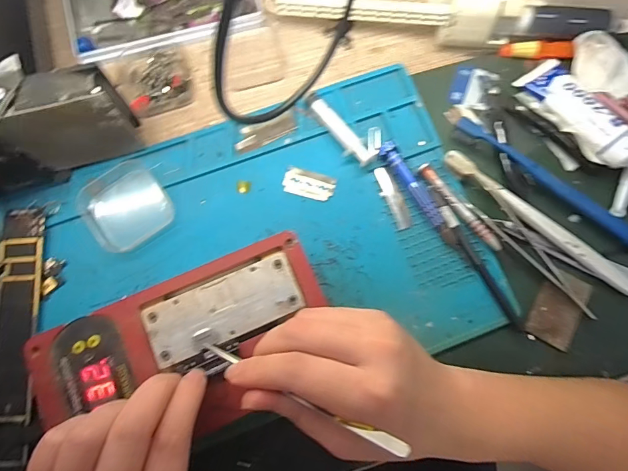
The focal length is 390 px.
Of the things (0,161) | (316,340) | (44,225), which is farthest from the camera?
(44,225)

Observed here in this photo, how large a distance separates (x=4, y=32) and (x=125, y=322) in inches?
10.36

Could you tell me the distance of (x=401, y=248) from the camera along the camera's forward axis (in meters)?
0.328

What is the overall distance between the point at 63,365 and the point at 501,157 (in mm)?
371

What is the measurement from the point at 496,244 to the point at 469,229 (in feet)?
0.080

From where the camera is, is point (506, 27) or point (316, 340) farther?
point (506, 27)

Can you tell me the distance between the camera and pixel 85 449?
18.3cm

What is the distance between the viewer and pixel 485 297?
31.7 cm

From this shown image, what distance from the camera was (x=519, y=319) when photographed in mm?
313

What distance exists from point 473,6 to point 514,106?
94 mm

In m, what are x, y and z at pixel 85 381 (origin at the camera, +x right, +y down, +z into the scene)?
(-0.147, 0.094, 0.250)

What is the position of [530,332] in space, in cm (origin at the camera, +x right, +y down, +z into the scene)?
(17.5, 7.9, 31.5)

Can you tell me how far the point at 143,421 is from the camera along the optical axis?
0.647 feet

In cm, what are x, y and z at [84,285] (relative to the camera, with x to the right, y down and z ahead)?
(-18.7, 4.1, 31.8)

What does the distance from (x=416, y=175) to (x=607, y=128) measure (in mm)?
160

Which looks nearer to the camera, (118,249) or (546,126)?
(118,249)

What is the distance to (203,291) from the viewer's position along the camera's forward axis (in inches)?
10.25

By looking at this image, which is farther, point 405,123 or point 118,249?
point 405,123

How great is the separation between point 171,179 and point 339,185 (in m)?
0.144

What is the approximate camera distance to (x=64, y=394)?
0.248 metres

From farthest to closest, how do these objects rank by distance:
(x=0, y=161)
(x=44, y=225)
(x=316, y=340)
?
(x=44, y=225)
(x=0, y=161)
(x=316, y=340)

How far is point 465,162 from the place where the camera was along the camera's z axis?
1.089 feet

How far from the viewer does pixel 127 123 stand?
0.315 m
